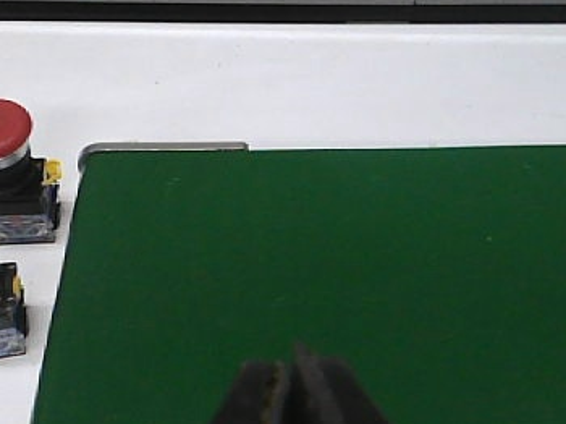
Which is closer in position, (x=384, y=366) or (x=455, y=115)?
(x=384, y=366)

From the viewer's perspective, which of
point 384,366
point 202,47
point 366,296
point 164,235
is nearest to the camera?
point 384,366

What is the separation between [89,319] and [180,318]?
36 mm

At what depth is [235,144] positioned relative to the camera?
378 millimetres

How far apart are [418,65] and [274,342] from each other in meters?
0.271

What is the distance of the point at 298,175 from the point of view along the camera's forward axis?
1.199 ft

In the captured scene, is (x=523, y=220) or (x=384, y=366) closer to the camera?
(x=384, y=366)

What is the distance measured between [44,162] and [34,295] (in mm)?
68

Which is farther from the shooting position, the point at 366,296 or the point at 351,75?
the point at 351,75

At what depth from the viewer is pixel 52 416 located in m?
0.287

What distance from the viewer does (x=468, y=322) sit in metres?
0.313

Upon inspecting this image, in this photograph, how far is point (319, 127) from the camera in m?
0.481

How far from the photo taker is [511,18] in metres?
0.547

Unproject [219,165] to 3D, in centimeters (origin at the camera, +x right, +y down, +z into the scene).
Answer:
(-3.0, -2.1, 36.9)

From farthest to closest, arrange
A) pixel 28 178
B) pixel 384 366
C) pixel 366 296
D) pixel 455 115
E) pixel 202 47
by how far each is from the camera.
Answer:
pixel 202 47 → pixel 455 115 → pixel 28 178 → pixel 366 296 → pixel 384 366

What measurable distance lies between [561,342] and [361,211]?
3.92 inches

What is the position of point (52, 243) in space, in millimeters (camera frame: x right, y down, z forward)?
(-123, 17, 425)

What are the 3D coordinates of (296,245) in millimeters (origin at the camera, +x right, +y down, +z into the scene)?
(6, 14, 340)

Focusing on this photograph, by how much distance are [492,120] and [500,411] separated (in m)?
0.239

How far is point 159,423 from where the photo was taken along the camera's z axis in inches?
11.26

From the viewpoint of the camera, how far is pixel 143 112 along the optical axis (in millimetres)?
489

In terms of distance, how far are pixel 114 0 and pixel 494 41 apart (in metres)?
0.258

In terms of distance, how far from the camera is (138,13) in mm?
549
